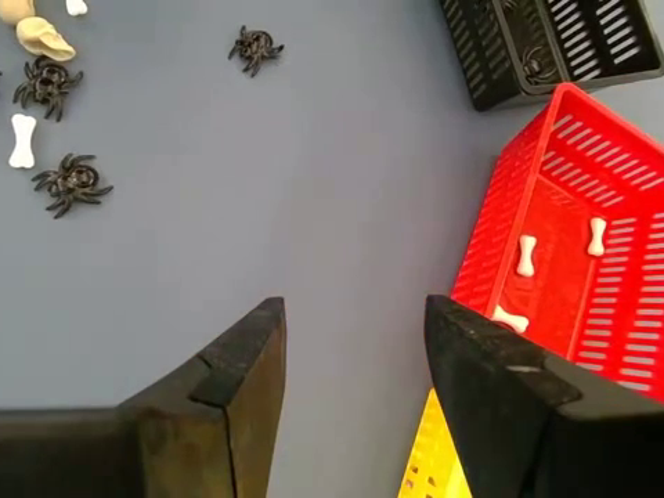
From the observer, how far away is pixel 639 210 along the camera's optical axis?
287mm

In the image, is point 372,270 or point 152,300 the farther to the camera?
point 372,270

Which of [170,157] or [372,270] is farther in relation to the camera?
[372,270]

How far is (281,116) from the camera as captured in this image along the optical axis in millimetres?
247

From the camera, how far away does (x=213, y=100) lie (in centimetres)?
23.6

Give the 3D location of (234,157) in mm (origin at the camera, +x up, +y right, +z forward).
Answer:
(48, -51, 234)

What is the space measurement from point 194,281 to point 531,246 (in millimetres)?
198

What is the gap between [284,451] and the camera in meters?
0.21

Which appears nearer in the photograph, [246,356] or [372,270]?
[246,356]

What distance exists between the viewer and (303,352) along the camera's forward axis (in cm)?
22.6

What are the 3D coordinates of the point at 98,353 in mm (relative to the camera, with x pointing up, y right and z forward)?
(-47, -104, 196)

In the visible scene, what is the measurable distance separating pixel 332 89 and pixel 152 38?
0.331 ft

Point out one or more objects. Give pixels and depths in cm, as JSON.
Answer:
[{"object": "red basket", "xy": [617, 263], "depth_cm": 28.4}]

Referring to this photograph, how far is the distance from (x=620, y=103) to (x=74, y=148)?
36.4 centimetres

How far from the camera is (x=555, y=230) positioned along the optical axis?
29.0cm

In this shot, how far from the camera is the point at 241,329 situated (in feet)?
0.28

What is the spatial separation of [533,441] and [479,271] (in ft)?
0.58

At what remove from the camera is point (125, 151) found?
0.709 ft
